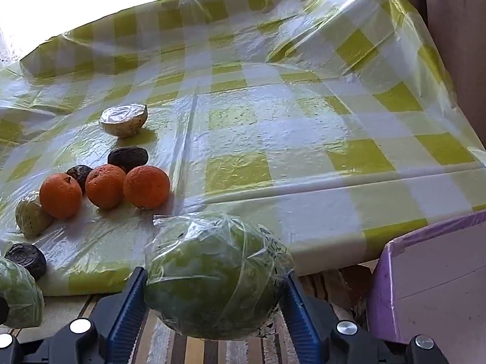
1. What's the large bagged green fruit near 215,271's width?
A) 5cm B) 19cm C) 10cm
A
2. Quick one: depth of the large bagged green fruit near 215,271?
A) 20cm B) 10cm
B
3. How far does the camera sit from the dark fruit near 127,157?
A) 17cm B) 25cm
B
